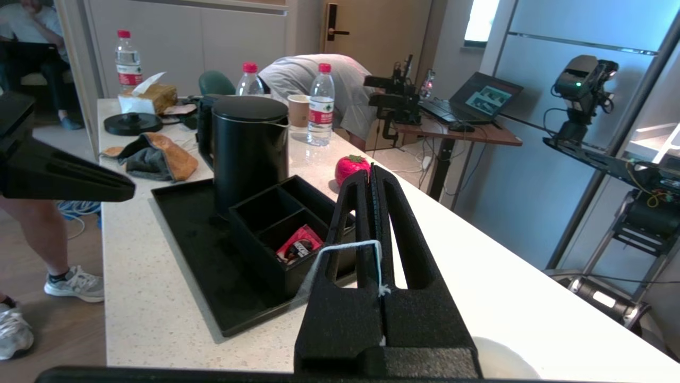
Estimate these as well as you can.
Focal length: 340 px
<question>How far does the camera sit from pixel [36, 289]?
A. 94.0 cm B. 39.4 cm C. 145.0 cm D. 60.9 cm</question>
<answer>C</answer>
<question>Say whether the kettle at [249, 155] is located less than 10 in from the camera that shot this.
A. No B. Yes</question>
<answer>A</answer>
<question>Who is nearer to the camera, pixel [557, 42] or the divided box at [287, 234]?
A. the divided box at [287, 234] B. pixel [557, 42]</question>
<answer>A</answer>
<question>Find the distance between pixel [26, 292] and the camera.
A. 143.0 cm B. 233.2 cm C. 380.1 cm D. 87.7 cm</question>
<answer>A</answer>
